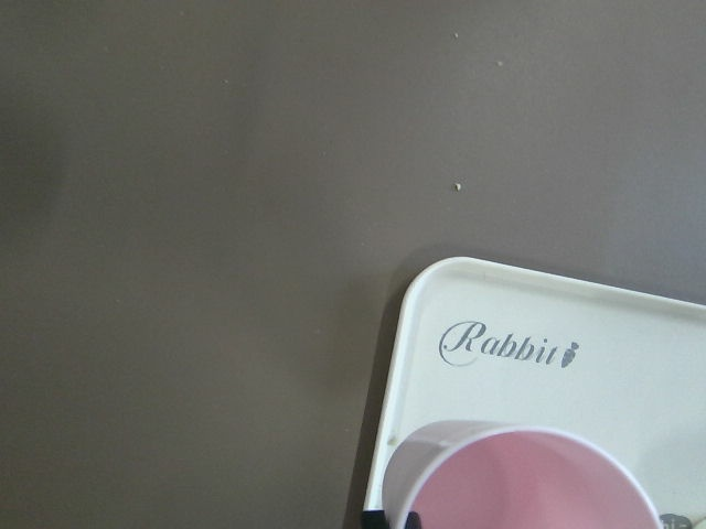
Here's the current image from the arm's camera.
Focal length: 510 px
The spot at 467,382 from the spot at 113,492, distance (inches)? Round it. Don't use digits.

six inches

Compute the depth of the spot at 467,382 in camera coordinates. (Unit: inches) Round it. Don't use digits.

nine inches

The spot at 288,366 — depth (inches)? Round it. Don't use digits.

nine inches

